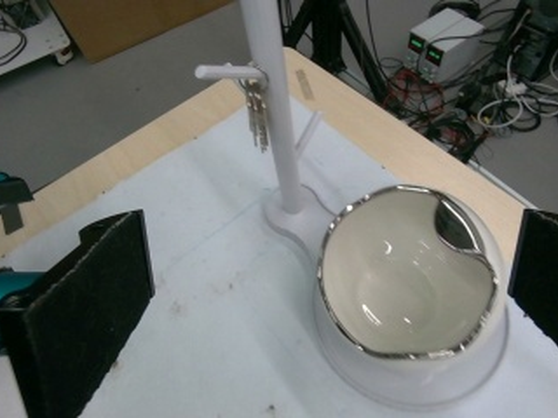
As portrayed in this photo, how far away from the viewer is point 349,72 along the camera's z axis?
4.787 ft

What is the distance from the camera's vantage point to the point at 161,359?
342mm

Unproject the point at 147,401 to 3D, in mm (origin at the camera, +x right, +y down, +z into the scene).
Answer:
(-112, 165, 325)

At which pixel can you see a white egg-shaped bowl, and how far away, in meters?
(403,279), 0.334 meters

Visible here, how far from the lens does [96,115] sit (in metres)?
1.509

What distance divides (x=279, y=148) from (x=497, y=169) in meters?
1.105

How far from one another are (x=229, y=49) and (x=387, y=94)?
2.461 feet

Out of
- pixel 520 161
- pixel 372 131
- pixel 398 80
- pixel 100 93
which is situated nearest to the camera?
pixel 372 131

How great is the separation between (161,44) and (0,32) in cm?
72.5

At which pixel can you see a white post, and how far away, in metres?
(278,112), 0.269 metres

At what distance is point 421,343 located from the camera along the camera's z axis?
11.01 inches

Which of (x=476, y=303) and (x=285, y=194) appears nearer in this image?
(x=476, y=303)

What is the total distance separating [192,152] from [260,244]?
0.522 feet

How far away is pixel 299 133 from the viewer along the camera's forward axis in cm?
46.3

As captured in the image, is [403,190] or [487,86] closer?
[403,190]

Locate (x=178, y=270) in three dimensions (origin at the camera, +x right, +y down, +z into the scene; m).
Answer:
(-0.101, 0.063, 0.387)

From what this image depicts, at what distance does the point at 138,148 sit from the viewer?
1.679ft

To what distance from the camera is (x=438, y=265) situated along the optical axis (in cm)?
30.5

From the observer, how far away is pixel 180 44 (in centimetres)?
169.9
